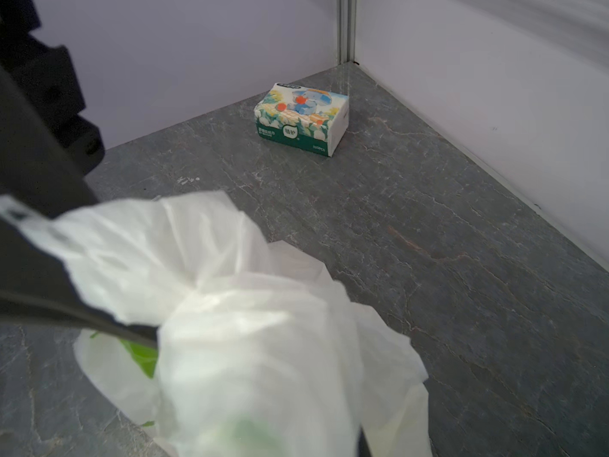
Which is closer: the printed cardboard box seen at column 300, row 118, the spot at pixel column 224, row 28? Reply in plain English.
Of the two, the printed cardboard box seen at column 300, row 118 and the spot at pixel column 224, row 28, the one nearest the camera is the printed cardboard box seen at column 300, row 118.

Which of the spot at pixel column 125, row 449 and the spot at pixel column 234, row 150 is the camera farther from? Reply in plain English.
Depth comparison of the spot at pixel column 125, row 449 and the spot at pixel column 234, row 150: the farther is the spot at pixel column 234, row 150.

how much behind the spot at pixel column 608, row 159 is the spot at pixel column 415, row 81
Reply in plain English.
The spot at pixel column 415, row 81 is more remote from the camera than the spot at pixel column 608, row 159 by 8.8 inches.

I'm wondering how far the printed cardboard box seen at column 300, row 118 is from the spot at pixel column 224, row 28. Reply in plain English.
The 3D distance between the spot at pixel column 224, row 28 and the printed cardboard box seen at column 300, row 118 comes to 9.4 inches.

